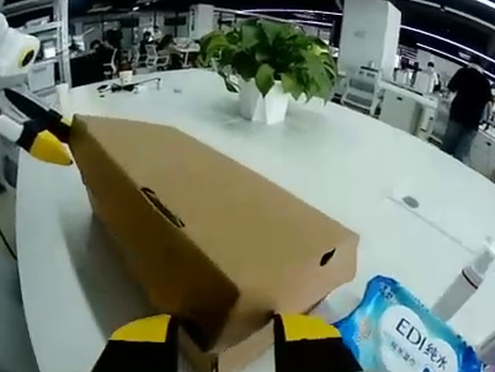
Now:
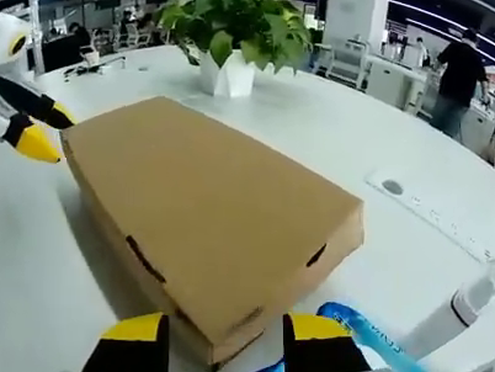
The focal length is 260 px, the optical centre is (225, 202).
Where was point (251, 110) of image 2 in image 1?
[285, 135]
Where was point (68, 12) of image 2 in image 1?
[87, 29]
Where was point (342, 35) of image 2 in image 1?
[356, 61]
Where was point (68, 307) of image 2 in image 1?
hidden
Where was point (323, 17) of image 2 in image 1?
[337, 44]
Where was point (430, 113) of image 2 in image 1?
[440, 139]
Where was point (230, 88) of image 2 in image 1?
[267, 114]
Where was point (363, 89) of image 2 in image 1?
[377, 115]
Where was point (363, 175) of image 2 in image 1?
[384, 192]
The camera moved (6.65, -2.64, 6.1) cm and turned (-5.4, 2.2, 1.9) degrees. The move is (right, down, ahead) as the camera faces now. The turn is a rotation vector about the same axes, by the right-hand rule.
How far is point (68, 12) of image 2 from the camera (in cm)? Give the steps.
Same point in image 1: (87, 29)
Lens distortion: too large to triangulate
Estimated depth ≈ 412.8 cm
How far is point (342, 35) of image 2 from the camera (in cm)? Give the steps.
Same point in image 1: (356, 61)
Lens distortion: too large to triangulate
Estimated depth ≈ 402.6 cm
